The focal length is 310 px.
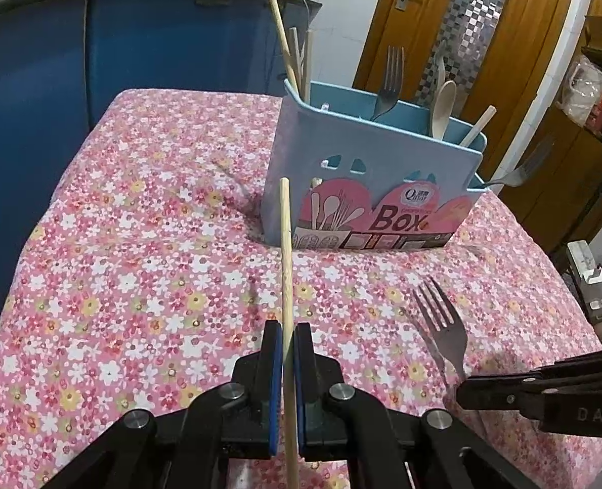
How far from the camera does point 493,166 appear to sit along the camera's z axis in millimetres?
1393

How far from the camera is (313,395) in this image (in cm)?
8.0

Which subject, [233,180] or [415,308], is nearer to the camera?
[415,308]

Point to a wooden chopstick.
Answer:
(287, 239)

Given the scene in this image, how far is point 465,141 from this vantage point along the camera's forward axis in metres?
0.26

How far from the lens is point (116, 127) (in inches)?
11.94

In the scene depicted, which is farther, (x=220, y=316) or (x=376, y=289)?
(x=376, y=289)

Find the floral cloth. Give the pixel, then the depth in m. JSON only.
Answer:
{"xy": [141, 269], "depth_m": 0.185}

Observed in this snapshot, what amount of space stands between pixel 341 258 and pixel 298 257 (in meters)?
0.04

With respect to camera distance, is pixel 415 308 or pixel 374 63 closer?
pixel 415 308

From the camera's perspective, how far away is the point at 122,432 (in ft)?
0.19

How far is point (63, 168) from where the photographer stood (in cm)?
41.4

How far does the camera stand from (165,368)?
0.14m

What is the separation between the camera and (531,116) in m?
1.15

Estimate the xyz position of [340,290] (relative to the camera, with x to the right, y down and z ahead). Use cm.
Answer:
(2.8, 3.2, 21.4)

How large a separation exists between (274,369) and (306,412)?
22mm

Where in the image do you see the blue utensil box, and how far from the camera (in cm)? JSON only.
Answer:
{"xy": [374, 178], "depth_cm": 20.3}

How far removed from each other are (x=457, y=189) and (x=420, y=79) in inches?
53.81

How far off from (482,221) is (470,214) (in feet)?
0.07

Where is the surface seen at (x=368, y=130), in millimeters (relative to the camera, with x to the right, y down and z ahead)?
(40, -68, 174)
